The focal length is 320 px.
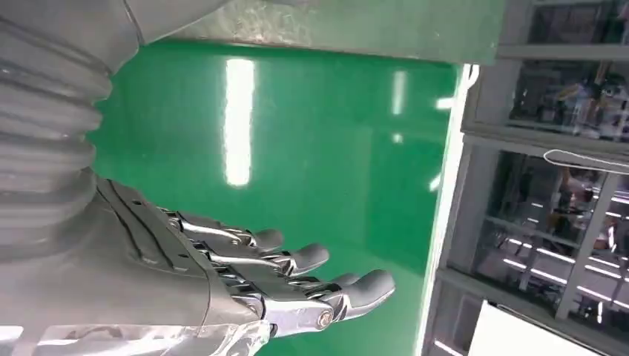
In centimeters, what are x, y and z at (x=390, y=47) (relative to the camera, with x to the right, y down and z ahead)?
(8.0, -14.2, 34.1)

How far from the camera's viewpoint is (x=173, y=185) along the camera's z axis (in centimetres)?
23.7

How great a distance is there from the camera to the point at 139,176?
21.7cm

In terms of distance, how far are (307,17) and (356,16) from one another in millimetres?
62

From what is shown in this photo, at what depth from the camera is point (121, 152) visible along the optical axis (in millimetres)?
204

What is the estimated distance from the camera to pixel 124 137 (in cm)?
20.3

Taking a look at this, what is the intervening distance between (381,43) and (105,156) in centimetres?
26.9

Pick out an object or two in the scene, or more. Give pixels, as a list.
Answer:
- belt (311, 133)

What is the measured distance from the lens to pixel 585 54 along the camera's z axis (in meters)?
1.740

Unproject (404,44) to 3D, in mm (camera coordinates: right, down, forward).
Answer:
(101, -152, 359)

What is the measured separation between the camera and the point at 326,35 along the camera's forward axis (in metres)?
0.269

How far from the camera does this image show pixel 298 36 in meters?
0.248

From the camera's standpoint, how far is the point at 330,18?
0.874ft
